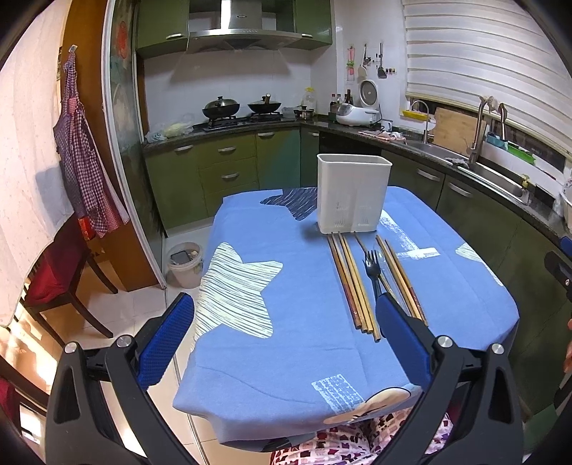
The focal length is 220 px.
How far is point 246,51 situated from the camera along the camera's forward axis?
156.7 cm

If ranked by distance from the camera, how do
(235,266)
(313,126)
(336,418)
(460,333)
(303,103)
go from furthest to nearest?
(303,103) → (313,126) → (235,266) → (460,333) → (336,418)

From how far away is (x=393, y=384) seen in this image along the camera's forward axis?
197mm

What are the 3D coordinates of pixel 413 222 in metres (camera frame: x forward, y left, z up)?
(0.495, -0.332, 0.030)

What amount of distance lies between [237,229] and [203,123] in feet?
5.915

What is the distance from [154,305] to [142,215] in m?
0.552

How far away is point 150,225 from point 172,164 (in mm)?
481

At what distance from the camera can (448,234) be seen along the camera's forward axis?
0.446 meters

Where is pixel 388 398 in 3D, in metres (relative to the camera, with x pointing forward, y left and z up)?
(0.182, -0.123, -0.193)

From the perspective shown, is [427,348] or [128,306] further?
[128,306]

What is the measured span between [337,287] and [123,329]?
129.5cm

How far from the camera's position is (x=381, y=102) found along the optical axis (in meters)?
1.435

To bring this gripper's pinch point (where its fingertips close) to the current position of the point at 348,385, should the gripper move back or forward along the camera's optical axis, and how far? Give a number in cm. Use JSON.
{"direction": "forward", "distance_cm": 7.6}

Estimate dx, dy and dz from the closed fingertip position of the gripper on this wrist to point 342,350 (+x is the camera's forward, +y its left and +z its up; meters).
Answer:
(0.118, -0.075, -0.114)

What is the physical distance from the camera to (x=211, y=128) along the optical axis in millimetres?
1566

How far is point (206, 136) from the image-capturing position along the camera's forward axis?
1423 mm

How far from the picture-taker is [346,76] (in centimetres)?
164.8

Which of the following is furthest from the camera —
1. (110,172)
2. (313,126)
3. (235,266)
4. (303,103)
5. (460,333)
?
(303,103)

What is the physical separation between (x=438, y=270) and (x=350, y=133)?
1099 millimetres

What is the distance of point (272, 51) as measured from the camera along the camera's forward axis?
1.663 m

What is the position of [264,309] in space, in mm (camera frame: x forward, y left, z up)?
(309, 29, -111)

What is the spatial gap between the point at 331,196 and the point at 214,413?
0.398 meters

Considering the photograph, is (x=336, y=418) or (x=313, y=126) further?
(x=313, y=126)

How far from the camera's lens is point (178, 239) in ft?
5.534

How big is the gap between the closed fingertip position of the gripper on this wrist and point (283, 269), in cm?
25.1

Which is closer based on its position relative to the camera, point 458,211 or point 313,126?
point 458,211

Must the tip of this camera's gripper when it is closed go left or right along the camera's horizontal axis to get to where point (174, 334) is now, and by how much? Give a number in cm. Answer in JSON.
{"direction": "left", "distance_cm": 5.1}
